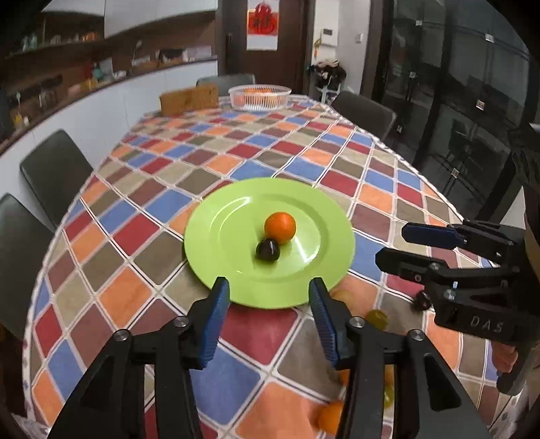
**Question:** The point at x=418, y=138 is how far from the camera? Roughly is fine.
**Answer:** Approximately 1.2m.

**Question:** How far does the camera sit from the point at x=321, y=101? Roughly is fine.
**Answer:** Approximately 1.9m.

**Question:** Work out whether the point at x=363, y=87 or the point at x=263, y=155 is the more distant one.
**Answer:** The point at x=363, y=87.

